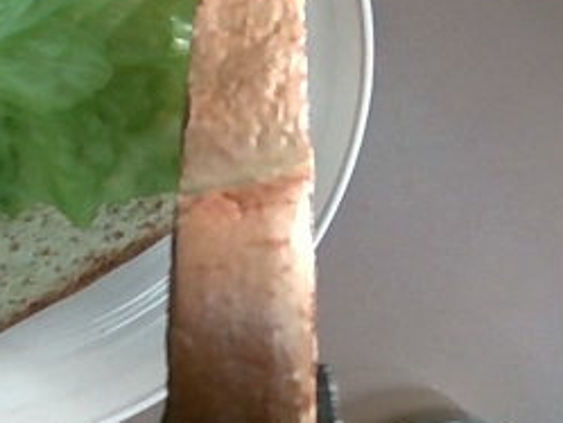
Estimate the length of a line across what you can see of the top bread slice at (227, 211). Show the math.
Real size ≈ 1.7 cm
Edge pixels: (179, 211), (310, 211)
Size in the image = 310 − 179 = 131 px
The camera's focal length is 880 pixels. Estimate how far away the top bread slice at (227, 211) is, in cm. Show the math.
Depth = focal length × real size ÷ size in the image = 880 × 1.7 ÷ 131 = 11.4 cm
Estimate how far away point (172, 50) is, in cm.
21.3
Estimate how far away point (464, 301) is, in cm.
41.0
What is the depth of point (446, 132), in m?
0.362
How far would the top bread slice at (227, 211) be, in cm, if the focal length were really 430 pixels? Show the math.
Depth = focal length × real size ÷ size in the image = 430 × 1.7 ÷ 131 = 5.6 cm
